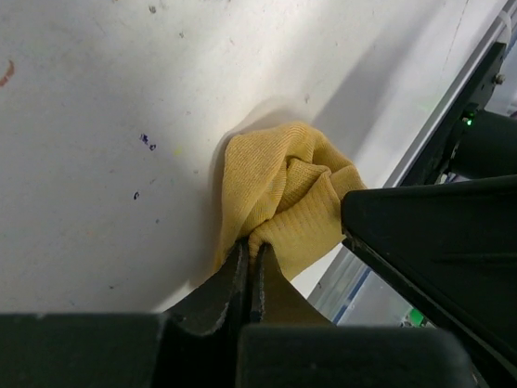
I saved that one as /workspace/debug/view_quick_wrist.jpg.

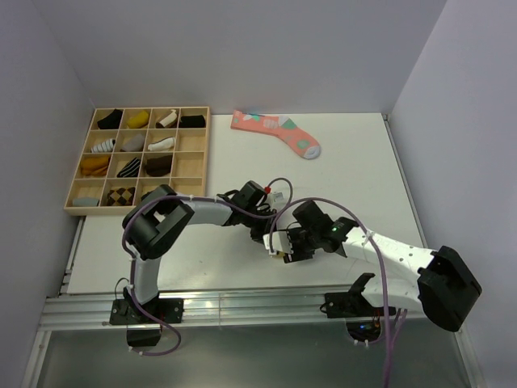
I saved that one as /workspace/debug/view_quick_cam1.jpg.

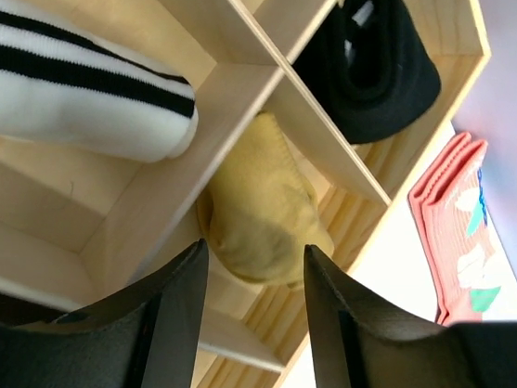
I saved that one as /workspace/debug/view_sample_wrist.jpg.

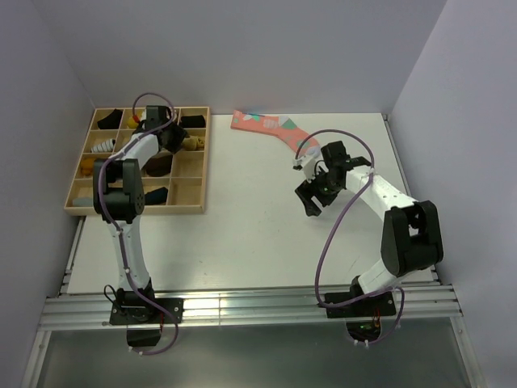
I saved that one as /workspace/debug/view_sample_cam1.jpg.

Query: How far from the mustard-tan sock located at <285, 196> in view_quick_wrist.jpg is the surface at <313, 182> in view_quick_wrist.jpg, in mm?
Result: 12 millimeters
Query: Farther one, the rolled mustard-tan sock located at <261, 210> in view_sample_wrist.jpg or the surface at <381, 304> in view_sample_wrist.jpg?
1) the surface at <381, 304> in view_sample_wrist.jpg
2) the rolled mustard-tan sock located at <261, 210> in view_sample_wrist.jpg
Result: 2) the rolled mustard-tan sock located at <261, 210> in view_sample_wrist.jpg
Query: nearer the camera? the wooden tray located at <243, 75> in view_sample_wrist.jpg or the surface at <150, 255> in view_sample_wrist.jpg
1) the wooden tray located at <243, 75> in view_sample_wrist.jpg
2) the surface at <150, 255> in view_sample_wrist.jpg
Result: 2) the surface at <150, 255> in view_sample_wrist.jpg
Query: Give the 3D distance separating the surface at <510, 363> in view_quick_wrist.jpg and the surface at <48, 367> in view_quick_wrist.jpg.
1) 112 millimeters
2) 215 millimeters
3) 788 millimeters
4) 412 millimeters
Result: 1) 112 millimeters
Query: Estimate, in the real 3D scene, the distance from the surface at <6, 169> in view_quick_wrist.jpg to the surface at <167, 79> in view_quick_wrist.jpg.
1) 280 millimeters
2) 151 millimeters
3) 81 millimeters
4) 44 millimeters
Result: 4) 44 millimeters
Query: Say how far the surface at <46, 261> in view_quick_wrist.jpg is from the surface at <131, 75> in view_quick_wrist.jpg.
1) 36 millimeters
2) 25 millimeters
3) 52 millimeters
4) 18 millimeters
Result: 3) 52 millimeters
